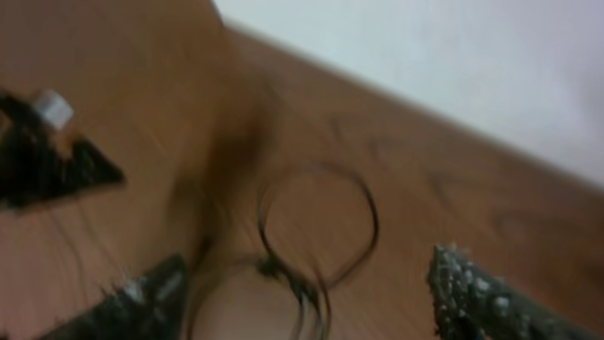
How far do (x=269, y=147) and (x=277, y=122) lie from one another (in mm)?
57

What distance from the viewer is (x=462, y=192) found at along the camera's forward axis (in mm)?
430

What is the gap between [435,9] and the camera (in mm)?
370

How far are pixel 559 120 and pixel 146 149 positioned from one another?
0.701m

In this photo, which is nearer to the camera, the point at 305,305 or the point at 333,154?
the point at 305,305

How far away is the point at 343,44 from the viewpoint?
1.807ft

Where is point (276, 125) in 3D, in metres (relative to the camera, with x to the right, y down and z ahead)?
(-0.049, -0.084, 0.598)

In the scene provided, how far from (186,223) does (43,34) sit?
1.711 feet

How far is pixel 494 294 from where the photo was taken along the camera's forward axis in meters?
0.066

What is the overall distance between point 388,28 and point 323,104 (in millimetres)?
183

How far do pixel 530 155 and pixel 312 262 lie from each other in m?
0.333

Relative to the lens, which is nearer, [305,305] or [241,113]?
[305,305]

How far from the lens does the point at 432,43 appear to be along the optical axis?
0.411 metres

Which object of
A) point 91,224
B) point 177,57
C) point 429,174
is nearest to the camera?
point 429,174

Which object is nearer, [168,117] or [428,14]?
[428,14]

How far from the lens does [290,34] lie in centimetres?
65.7

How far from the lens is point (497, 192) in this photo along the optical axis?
0.417m

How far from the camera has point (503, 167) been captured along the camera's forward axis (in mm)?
432

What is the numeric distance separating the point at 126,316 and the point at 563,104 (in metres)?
0.441

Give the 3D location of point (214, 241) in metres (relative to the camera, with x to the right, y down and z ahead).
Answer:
(-0.139, 0.114, 0.502)

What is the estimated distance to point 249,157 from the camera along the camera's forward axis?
0.575 metres

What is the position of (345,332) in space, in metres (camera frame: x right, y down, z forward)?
(0.052, 0.196, 0.381)

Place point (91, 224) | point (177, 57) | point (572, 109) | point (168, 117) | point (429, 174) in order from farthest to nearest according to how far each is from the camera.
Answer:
point (177, 57) > point (168, 117) > point (91, 224) > point (429, 174) > point (572, 109)
